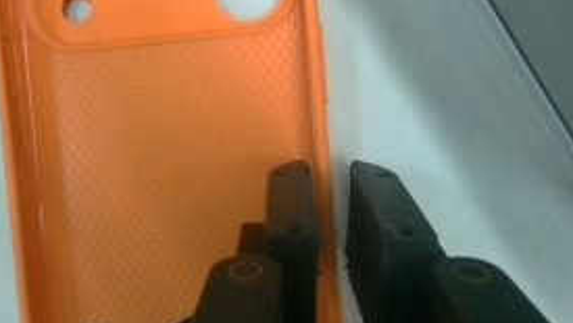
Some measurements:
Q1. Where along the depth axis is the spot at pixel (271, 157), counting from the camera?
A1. Around 98 mm.

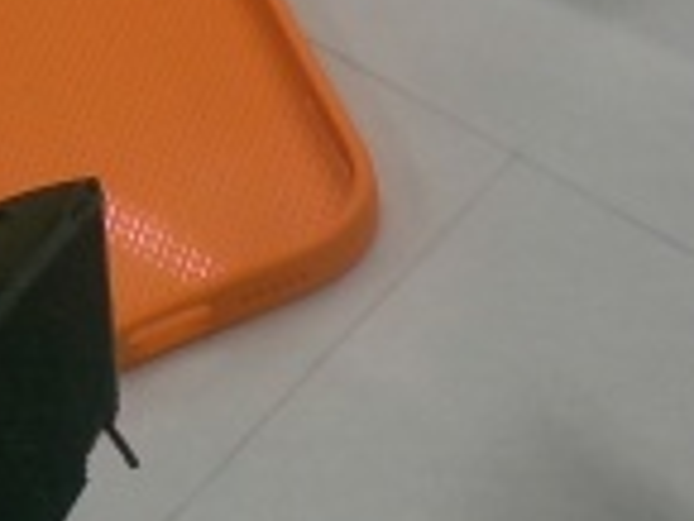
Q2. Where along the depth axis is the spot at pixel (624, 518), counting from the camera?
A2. Around 138 mm.

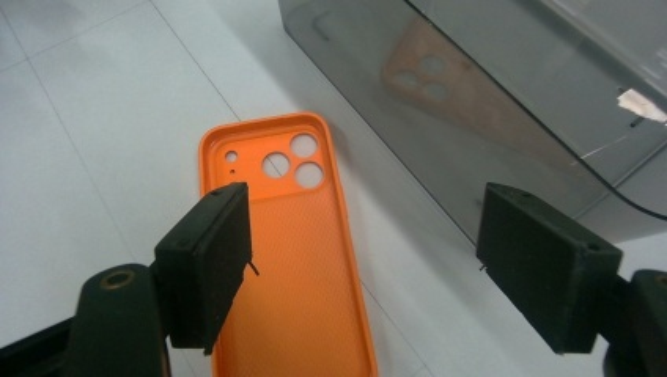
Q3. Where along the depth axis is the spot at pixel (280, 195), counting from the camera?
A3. Around 193 mm.

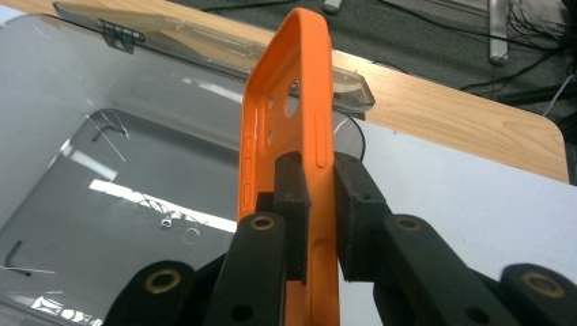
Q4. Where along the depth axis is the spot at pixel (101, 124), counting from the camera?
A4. Around 262 mm.

